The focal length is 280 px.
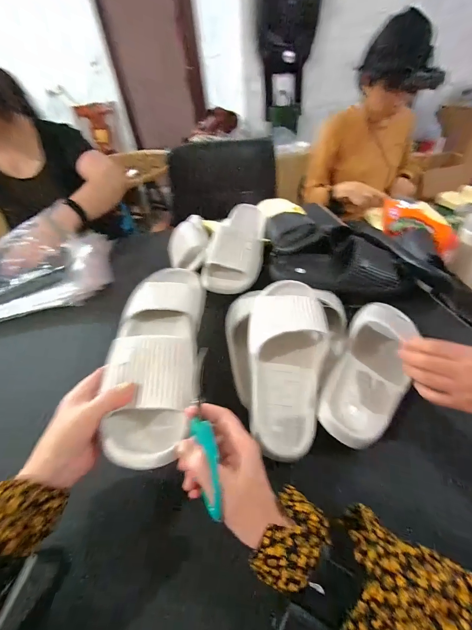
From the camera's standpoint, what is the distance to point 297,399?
0.396 m

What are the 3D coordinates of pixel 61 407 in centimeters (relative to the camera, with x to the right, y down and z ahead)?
(-19.7, 10.4, 32.1)

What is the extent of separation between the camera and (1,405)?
77.4cm

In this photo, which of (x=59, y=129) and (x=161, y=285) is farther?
(x=59, y=129)

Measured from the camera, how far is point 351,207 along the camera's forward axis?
3.455 ft

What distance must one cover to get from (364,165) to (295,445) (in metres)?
1.130

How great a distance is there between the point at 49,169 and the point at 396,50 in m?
1.203

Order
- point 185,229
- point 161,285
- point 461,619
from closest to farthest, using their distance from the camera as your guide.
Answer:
point 461,619
point 161,285
point 185,229

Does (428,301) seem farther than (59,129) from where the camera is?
No

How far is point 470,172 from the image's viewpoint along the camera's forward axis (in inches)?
84.28

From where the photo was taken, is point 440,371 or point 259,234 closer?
point 440,371

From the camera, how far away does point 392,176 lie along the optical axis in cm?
115.8

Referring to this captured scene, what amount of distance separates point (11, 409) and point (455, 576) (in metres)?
0.987

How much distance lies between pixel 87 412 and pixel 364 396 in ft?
1.156

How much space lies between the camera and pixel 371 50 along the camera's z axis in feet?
3.173

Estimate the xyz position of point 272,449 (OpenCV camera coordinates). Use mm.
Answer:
(45, 167, 355)

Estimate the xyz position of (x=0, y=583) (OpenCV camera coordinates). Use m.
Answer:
(-0.199, 0.227, 0.241)

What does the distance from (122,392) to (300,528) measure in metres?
0.226

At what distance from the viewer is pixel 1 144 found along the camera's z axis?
34.40 inches

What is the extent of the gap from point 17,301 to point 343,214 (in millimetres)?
1089

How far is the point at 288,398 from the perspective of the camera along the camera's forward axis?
1.307 ft

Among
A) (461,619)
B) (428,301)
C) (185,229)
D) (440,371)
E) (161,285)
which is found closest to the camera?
(461,619)

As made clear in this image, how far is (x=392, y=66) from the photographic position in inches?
36.03
